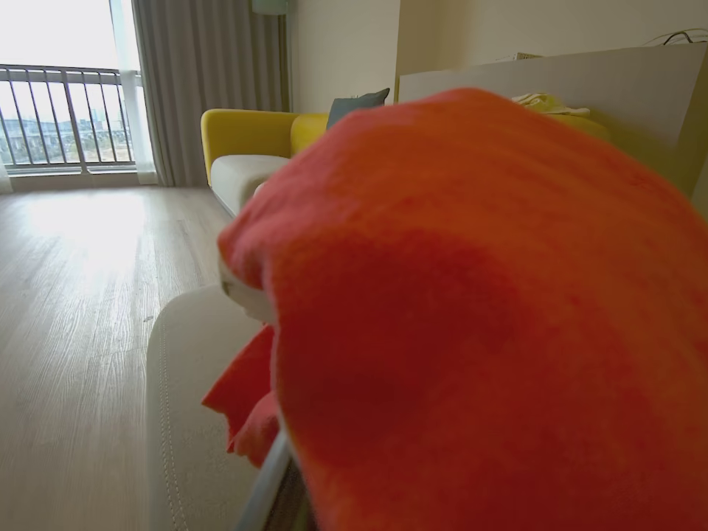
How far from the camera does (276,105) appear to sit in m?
3.55

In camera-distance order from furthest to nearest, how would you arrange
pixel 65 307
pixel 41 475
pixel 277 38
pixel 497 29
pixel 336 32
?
pixel 277 38
pixel 336 32
pixel 497 29
pixel 65 307
pixel 41 475

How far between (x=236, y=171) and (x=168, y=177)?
1.69m

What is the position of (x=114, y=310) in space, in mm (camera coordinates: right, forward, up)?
(-781, 1220, -149)

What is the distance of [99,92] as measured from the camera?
2938 millimetres

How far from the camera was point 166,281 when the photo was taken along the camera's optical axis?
4.745ft

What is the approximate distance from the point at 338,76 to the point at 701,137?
7.231 feet

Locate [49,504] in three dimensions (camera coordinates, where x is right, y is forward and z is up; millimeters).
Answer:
(-515, 615, -406)

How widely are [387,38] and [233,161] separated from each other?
1137 millimetres

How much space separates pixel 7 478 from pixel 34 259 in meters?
1.28

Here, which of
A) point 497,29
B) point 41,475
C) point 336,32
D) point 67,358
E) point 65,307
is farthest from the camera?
point 336,32

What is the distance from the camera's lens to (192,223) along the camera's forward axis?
2174 mm

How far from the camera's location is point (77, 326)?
3.711 feet

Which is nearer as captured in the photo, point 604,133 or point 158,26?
point 604,133

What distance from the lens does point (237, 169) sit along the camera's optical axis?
1.98 meters

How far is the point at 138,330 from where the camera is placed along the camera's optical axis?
1124 millimetres

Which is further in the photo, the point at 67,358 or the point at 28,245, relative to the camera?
the point at 28,245

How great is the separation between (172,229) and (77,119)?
175.7cm

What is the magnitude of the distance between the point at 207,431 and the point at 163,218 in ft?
7.23

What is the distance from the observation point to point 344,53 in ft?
8.14

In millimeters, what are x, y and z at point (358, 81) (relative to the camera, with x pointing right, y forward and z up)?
(30, 2388, 1201)

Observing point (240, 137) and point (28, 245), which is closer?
point (28, 245)

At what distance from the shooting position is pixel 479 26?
169.7 centimetres
